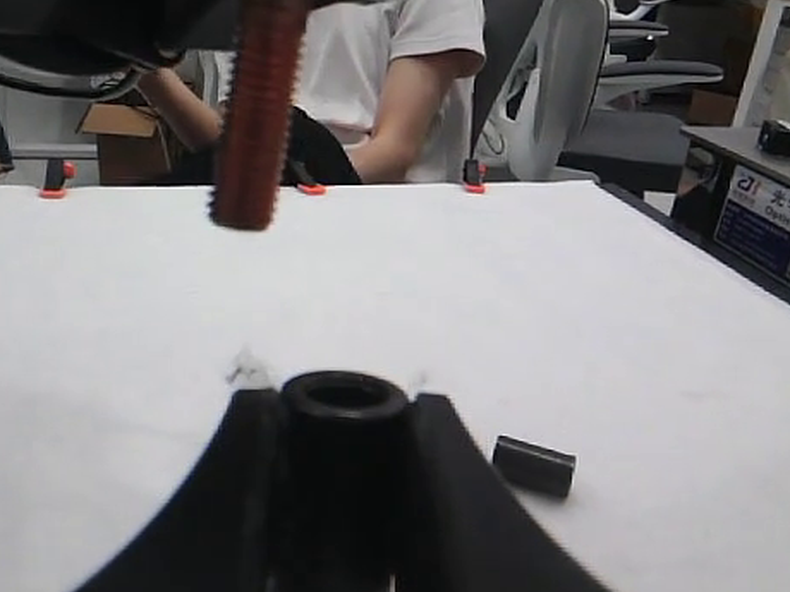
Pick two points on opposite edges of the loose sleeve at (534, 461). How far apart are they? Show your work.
Physical span: about 2.0 cm
Edge pixels: (526, 490), (539, 444)
Span in pixels = sqrt((539 - 526)^2 + (490 - 444)^2) = 48 px
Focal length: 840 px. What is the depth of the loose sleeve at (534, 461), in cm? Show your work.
Depth = focal length * physical span / span in pixels = 840 * 2.0 / 48 = 35.0 cm
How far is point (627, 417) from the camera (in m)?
0.41
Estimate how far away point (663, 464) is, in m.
0.38
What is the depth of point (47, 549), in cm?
30.0
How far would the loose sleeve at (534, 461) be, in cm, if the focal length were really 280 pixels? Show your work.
Depth = focal length * physical span / span in pixels = 280 * 2.0 / 48 = 11.7 cm
